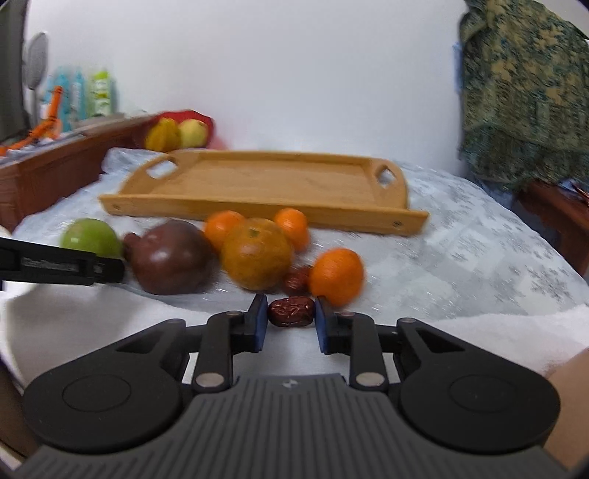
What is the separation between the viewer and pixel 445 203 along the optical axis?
35.1 centimetres

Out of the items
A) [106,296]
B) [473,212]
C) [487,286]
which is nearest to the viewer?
[106,296]

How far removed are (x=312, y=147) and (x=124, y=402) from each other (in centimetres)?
78.1

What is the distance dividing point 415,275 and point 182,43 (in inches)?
34.84

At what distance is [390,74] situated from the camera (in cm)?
63.3

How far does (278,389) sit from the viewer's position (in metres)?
0.05

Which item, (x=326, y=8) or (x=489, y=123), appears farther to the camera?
(x=326, y=8)

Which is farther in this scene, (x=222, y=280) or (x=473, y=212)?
(x=473, y=212)

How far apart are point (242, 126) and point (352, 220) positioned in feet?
2.05

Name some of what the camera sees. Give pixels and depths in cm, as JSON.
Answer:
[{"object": "large dull-orange citrus", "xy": [258, 258], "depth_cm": 17.6}, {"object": "red date", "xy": [292, 311], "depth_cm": 13.4}, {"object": "small mandarin", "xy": [337, 276], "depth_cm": 17.0}]

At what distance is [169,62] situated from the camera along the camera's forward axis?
2.221 ft

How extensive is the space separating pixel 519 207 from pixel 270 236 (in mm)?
715

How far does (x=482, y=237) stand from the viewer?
0.27 meters

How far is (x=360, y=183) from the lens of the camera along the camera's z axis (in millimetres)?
375

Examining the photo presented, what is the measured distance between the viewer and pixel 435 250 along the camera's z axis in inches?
9.33

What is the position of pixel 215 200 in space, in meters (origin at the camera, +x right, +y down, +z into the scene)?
(-0.076, -0.034, 0.261)

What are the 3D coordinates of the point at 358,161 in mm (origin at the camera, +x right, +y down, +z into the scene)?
(117, -131, 465)

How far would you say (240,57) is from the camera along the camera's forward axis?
26.00 inches
